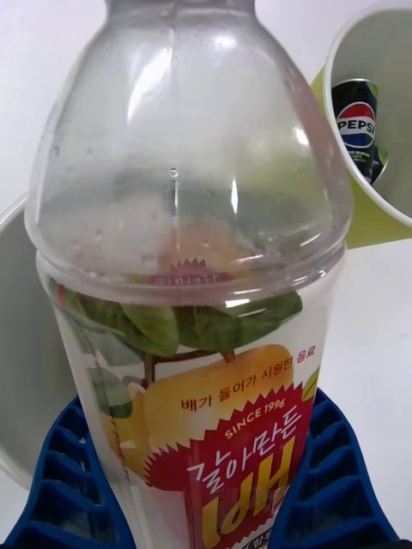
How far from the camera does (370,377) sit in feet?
1.64

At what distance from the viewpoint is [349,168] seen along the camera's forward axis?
26.0cm

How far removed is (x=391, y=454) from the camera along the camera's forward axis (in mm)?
490

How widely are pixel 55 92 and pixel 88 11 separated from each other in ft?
0.42

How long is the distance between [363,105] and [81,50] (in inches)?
14.29

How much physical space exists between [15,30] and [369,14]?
1.360 ft

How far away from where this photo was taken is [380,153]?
15.44 inches

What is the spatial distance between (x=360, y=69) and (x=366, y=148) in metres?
0.08

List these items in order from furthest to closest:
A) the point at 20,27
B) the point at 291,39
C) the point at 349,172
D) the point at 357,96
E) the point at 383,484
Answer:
the point at 291,39 → the point at 383,484 → the point at 20,27 → the point at 357,96 → the point at 349,172

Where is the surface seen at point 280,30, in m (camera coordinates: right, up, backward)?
(0.118, 0.386, -0.523)

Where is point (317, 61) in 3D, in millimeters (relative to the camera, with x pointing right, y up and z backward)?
(180, 345, -536)

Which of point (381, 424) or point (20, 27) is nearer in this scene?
point (20, 27)

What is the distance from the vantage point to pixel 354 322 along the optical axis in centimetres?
50.4

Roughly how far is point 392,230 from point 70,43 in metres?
0.45

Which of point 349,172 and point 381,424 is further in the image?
point 381,424

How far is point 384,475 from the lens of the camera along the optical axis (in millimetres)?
482

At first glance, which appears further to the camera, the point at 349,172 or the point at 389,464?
the point at 389,464

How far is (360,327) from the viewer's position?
50.6 centimetres

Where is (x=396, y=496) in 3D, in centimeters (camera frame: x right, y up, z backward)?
(27.7, -31.8, -48.3)

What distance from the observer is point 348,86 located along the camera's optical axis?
33.4cm

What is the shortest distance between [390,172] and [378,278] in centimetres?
19.5

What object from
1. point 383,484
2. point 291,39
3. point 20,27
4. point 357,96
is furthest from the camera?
point 291,39

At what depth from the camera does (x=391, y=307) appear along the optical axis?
52.5cm
